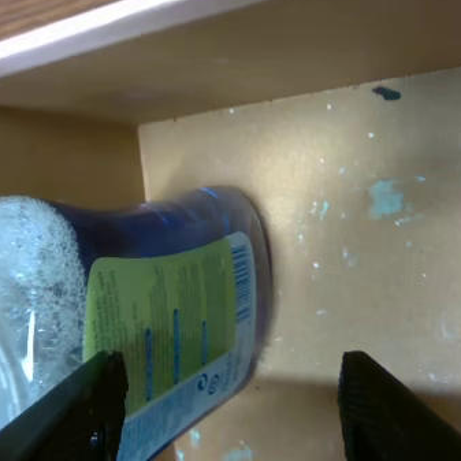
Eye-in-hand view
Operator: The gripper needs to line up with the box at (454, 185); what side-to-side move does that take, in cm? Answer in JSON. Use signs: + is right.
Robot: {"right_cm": 7.6}
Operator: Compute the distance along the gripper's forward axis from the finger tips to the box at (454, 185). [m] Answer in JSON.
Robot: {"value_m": 0.066}
